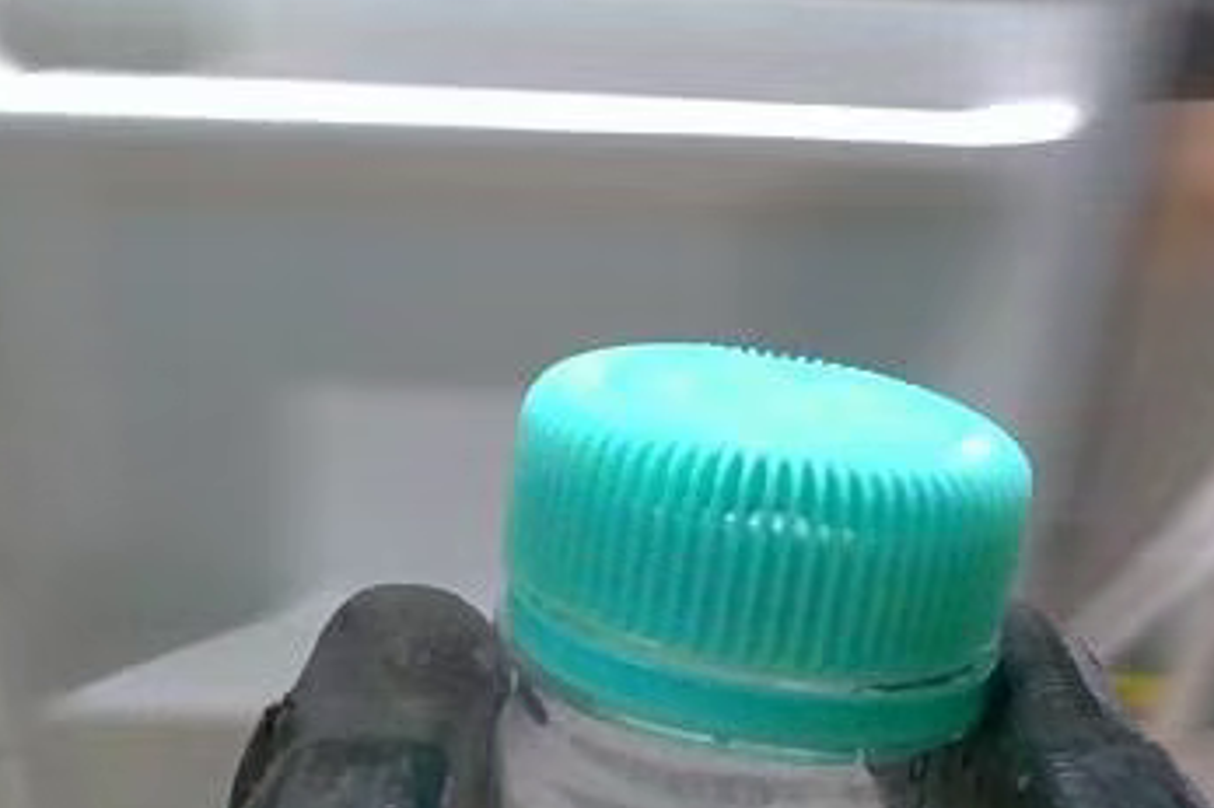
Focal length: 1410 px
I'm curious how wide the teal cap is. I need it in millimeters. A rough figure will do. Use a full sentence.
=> Edge to edge, the teal cap spans 29 mm.
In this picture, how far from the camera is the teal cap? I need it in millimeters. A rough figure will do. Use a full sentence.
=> Looking through the camera, the teal cap is about 73 mm away.
